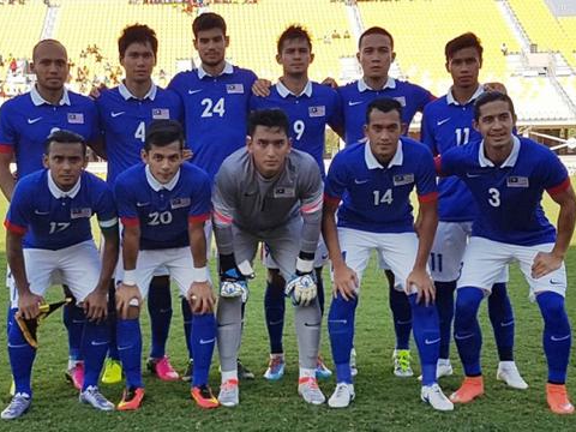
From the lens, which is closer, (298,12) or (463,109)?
(463,109)

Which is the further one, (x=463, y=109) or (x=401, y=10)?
(x=401, y=10)

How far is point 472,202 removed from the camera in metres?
4.66

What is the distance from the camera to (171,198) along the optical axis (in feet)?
13.6

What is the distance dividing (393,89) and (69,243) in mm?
2155

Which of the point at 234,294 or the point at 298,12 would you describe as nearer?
the point at 234,294

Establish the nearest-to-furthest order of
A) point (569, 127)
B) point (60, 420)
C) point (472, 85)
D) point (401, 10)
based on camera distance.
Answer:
1. point (60, 420)
2. point (472, 85)
3. point (569, 127)
4. point (401, 10)

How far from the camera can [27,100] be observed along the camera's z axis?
448 centimetres

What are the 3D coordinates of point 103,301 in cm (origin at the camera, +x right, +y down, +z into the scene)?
(-97, 45, 413)

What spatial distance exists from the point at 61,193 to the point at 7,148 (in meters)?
0.64

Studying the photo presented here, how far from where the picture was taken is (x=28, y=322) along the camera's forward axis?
4.04 metres

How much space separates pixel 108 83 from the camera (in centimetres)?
3588

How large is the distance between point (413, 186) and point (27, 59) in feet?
123

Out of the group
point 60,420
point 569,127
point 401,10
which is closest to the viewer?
point 60,420

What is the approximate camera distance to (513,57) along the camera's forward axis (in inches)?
1498

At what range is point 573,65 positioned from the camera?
37772 millimetres

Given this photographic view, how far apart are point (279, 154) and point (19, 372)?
1744mm

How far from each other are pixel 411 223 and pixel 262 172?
0.92 meters

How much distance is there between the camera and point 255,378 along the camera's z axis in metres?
4.69

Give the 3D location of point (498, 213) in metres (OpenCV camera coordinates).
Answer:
(1.12, -0.02, 4.22)

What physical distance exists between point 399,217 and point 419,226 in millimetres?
127

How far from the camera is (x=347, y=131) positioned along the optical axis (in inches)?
193

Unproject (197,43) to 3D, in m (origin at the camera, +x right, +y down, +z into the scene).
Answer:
(-0.55, -1.05, 4.79)
